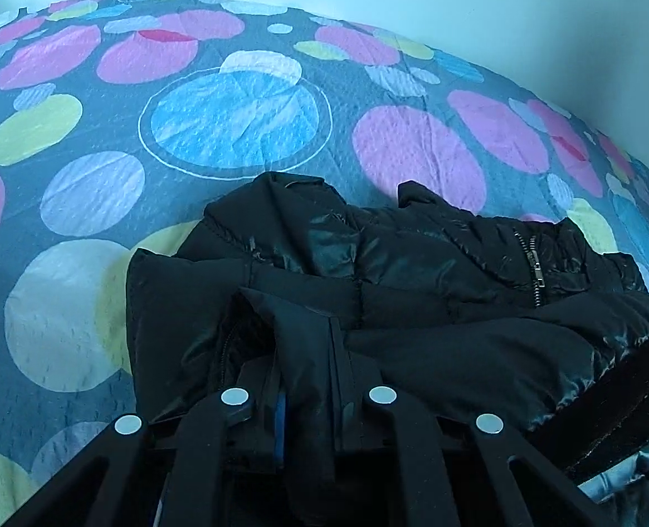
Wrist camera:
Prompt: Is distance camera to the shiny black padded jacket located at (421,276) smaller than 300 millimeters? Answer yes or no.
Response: yes

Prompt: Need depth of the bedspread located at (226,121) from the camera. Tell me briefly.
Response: Looks like 248 millimeters.

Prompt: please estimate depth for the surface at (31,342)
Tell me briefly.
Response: The surface at (31,342) sits about 123 millimeters away.

